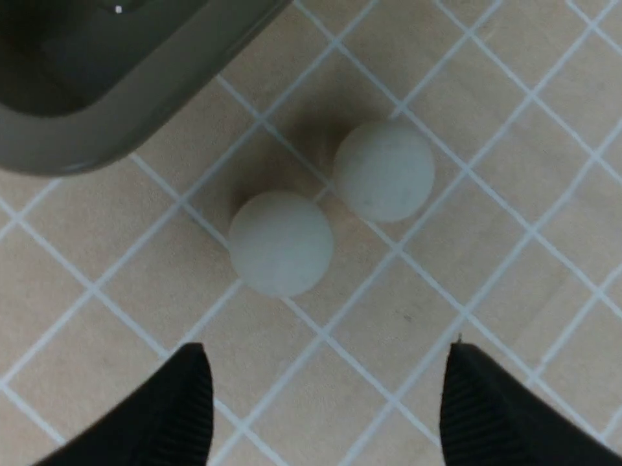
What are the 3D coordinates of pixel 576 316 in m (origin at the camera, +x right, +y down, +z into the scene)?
(0.117, 0.037, 0.256)

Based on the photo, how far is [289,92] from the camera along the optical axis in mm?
254

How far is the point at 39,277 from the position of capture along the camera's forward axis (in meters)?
0.231

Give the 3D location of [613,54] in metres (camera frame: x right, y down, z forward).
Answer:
(0.142, -0.084, 0.276)

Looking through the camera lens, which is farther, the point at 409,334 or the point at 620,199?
the point at 620,199

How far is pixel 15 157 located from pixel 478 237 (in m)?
0.183

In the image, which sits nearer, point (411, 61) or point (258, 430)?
point (258, 430)

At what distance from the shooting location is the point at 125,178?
0.240 metres

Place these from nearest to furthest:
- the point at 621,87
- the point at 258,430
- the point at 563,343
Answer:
1. the point at 258,430
2. the point at 563,343
3. the point at 621,87

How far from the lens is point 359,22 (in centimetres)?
26.2

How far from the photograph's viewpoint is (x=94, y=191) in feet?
0.780

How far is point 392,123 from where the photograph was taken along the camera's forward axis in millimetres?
224

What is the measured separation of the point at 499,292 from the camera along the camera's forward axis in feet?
0.831

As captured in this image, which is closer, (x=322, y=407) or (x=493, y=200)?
(x=322, y=407)

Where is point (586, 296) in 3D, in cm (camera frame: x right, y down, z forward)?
(12.2, 2.8, 25.8)

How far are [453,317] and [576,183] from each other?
0.278ft

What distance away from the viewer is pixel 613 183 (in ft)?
0.876

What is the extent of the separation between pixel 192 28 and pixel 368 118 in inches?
4.45

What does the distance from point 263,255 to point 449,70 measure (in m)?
0.126

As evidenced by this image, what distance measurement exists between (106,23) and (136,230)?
3.45 inches

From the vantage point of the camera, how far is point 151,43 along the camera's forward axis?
0.247 metres

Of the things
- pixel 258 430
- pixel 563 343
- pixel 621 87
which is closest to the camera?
pixel 258 430

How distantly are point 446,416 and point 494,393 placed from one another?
0.99 inches
